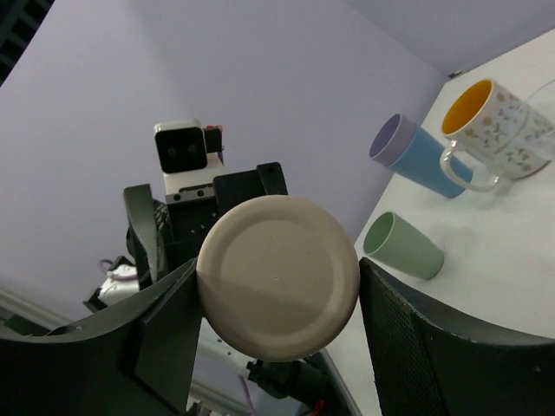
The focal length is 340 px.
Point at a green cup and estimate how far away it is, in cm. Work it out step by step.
Position in the image: (394, 243)
Edges: (370, 227), (437, 272)
Apparent size = √((437 - 370)² + (272 - 227)²) = 81 px
Physical size ≈ 11.9 cm
Depth = focal length × physical size / apparent size = 340 × 11.9 / 81 = 50.0 cm
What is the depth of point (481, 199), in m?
0.505
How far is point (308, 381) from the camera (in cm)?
59.0
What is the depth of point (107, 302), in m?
0.519
